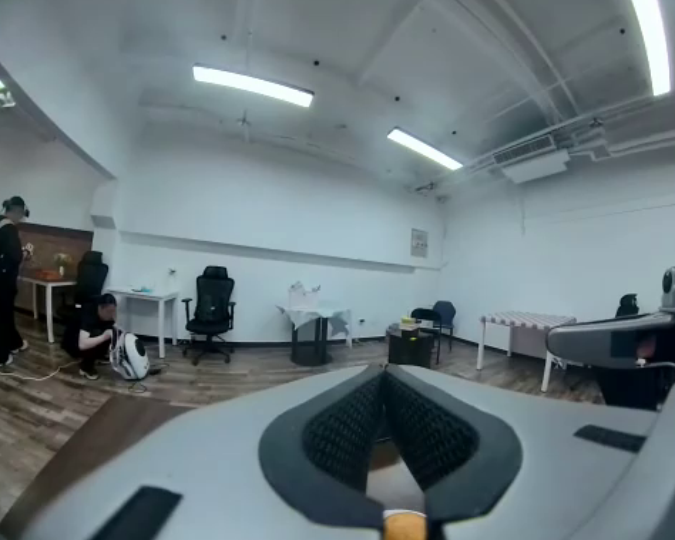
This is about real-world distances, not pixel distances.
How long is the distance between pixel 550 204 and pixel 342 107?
147.46 inches

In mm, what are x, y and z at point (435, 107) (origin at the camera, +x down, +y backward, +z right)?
(-2338, -2376, 1304)

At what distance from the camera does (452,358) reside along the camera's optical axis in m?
3.07

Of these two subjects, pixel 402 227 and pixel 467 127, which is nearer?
pixel 467 127

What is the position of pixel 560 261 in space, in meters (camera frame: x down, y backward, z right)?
(-0.079, -2.274, 3.441)

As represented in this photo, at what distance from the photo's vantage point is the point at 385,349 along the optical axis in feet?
12.02

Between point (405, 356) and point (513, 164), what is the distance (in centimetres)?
330.2

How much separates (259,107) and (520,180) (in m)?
4.40

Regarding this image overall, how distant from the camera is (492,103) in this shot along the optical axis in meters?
1.97

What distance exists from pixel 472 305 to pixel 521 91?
3.82 metres

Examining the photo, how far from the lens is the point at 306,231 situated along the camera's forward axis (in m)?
3.69

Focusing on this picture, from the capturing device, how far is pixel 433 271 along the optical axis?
15.142ft

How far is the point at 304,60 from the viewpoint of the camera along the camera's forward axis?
199.0cm

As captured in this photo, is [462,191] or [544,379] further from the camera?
[462,191]

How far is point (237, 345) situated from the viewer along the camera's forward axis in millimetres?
3334

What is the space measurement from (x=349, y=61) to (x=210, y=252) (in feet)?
10.77

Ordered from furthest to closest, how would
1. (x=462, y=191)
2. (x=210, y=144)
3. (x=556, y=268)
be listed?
(x=462, y=191) → (x=210, y=144) → (x=556, y=268)

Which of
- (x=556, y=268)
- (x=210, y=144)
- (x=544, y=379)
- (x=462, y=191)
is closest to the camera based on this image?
(x=544, y=379)

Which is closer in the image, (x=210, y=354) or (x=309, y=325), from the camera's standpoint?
(x=210, y=354)

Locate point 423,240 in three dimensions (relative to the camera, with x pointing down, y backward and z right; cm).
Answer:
(-66.2, -447.8, 190.0)

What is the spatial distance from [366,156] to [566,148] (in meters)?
3.26

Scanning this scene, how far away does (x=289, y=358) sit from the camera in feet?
10.23

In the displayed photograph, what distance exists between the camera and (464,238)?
4064mm
